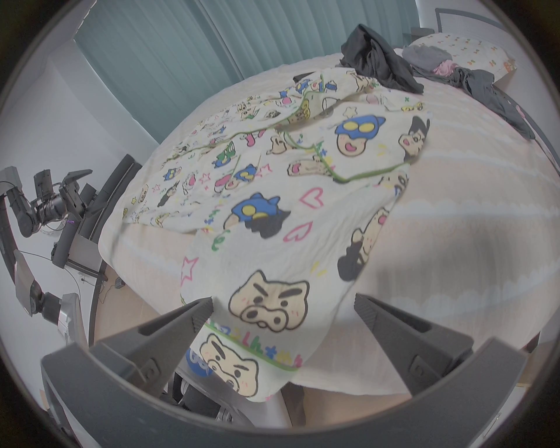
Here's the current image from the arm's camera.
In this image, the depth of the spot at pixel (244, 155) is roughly 22 cm.
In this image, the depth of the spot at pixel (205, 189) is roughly 21 cm.
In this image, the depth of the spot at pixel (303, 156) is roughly 17 cm.
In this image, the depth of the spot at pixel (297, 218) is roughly 13 cm.
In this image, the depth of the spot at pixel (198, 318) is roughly 7 cm.
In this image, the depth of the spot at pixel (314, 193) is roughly 14 cm.
